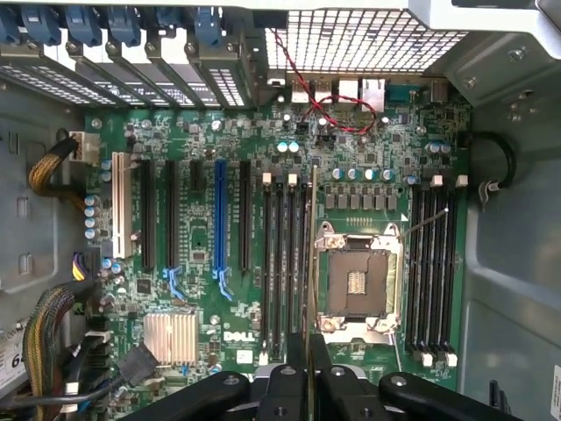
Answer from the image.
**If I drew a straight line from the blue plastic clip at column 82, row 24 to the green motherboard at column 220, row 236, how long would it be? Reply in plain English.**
I'd say 17.3 cm.

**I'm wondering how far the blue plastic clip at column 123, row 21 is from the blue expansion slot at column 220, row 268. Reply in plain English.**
approx 18.7 cm

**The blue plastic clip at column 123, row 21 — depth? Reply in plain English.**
Close to 16.3 cm.

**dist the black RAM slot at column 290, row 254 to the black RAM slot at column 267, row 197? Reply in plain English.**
Approximately 5.2 cm.

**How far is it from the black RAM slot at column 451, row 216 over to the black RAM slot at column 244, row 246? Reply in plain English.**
Around 17.7 cm.

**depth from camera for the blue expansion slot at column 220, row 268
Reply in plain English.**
About 28.7 cm.

